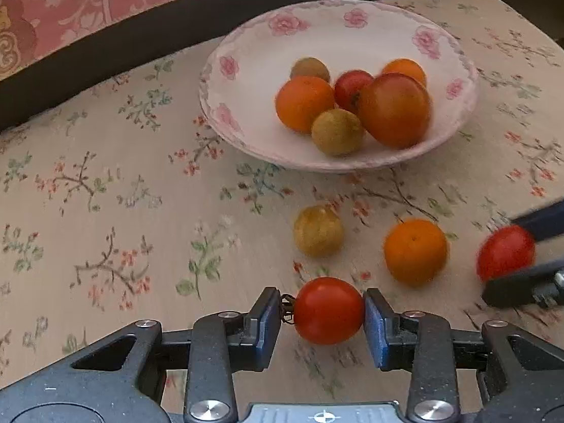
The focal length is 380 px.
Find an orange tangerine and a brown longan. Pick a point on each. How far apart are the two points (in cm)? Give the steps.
Orange tangerine: pixel (415, 252), depth ≈ 16.9 cm
Brown longan: pixel (319, 231), depth ≈ 18.2 cm
Difference across the image ≈ 4.5 cm
Depth difference = 18.2 − 16.9 = 1.3 cm
Straight-line distance = √(difference across the image² + depth difference²) = √(4.5² + 1.3²) = 4.7 cm
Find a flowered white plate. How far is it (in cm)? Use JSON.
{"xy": [447, 45], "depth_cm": 24.3}
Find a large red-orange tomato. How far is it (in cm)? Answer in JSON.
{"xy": [394, 110], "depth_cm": 19.2}
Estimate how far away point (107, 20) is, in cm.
25.3
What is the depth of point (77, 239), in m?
0.202
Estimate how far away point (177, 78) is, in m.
0.284
